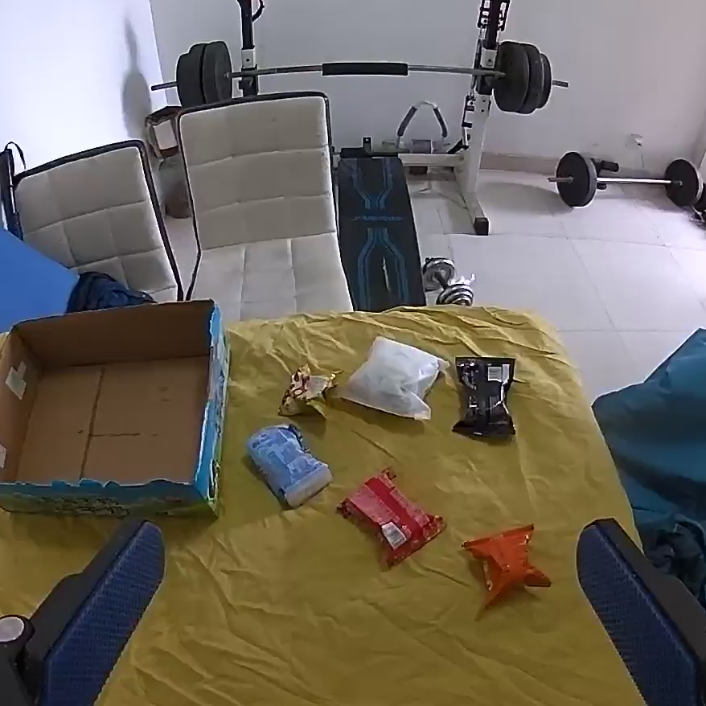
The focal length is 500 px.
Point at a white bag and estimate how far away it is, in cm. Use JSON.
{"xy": [395, 377], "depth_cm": 61.3}
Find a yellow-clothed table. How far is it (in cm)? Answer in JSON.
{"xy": [310, 638], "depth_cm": 46.6}
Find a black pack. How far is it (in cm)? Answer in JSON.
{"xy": [485, 395], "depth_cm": 62.5}
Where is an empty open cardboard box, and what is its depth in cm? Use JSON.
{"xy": [101, 413], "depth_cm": 61.1}
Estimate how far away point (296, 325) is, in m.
0.715
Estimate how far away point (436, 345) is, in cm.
69.8
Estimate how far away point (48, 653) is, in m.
0.066
